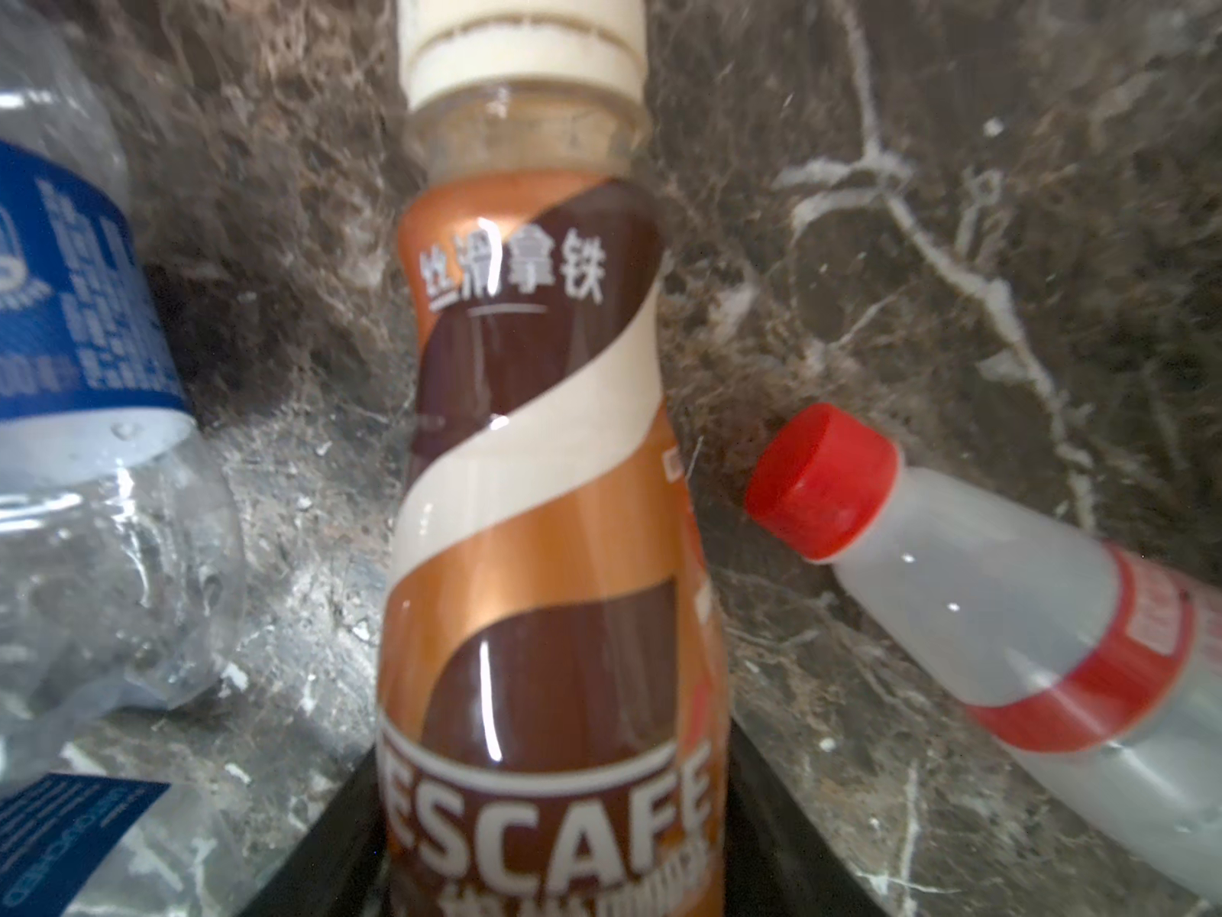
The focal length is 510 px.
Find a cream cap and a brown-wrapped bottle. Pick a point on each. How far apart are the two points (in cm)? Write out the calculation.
Cream cap: pixel (468, 43), depth ≈ 5.9 cm
Brown-wrapped bottle: pixel (555, 701), depth ≈ 5.6 cm
Gap across the image ≈ 7.0 cm
Depth gap = 5.9 − 5.6 = 0.3 cm
Straight-line distance = √(gap across the image² + depth gap²) = √(7.0² + 0.3²) = 7.0 cm
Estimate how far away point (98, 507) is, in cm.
8.2
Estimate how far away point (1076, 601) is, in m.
0.099
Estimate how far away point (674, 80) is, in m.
0.120
